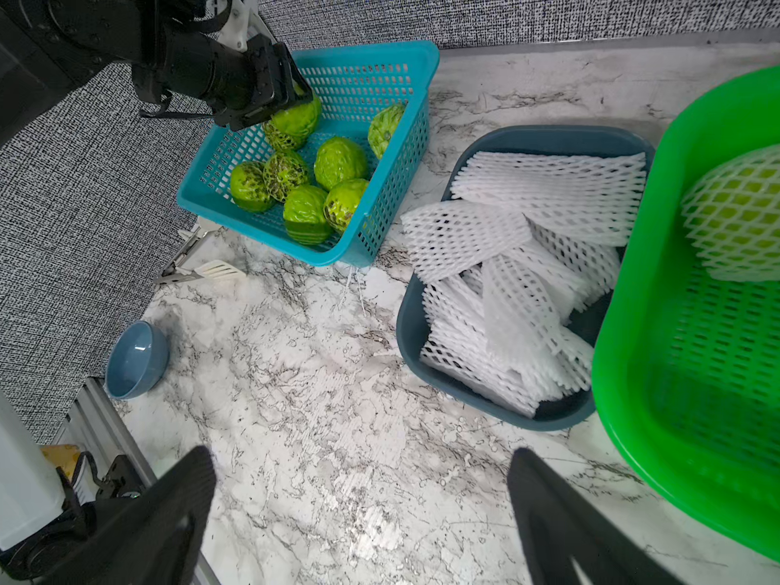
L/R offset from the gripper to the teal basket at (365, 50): Left by 0.4 centimeters.
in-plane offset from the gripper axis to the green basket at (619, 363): Right by 15.5 centimeters, down by 4.3 centimeters.
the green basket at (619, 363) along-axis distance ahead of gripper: 9.8 centimeters.
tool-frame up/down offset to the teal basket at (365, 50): Up by 14.8 centimeters.
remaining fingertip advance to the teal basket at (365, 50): 41.7 centimeters.
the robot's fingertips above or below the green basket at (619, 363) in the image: Below.
